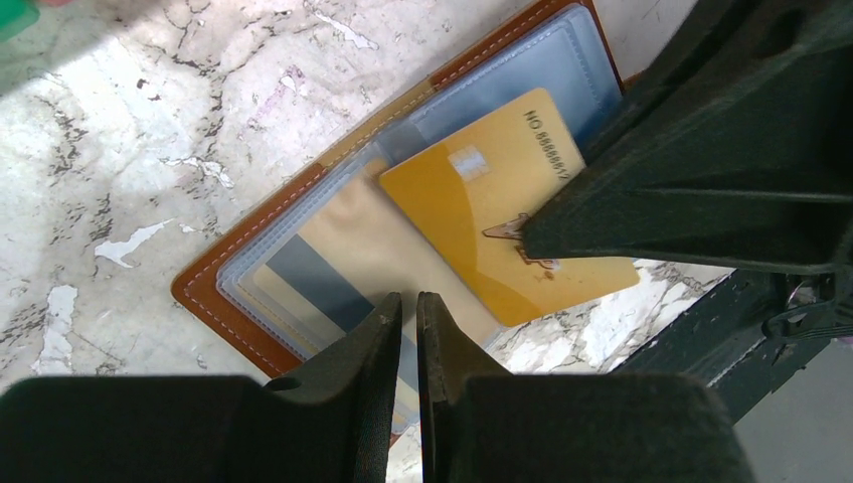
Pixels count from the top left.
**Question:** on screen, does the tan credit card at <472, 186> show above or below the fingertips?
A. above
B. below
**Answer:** A.

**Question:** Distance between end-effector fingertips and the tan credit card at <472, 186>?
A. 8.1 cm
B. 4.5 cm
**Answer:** B.

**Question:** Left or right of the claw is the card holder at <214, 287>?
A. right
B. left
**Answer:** B.

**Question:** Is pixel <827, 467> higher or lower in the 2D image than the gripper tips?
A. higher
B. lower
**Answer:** B.

